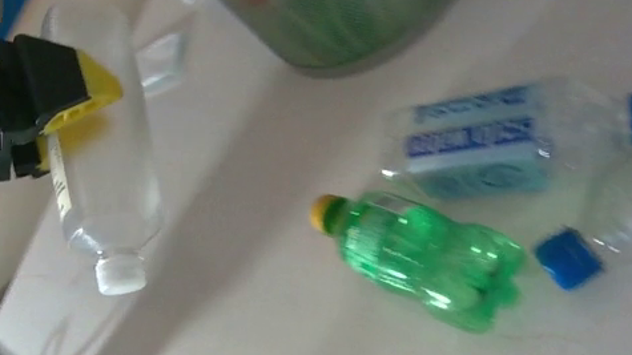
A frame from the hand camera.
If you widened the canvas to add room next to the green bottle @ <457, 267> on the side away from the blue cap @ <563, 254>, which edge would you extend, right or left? left
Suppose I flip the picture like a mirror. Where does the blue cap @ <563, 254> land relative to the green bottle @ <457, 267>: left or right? left
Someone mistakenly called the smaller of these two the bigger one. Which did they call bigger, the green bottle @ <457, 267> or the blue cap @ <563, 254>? the blue cap
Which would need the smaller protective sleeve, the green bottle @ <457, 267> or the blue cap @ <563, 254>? the blue cap
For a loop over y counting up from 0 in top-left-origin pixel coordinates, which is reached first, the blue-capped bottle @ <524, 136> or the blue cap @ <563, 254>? the blue-capped bottle
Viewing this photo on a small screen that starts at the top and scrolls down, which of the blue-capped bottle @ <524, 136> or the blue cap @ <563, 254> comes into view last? the blue cap
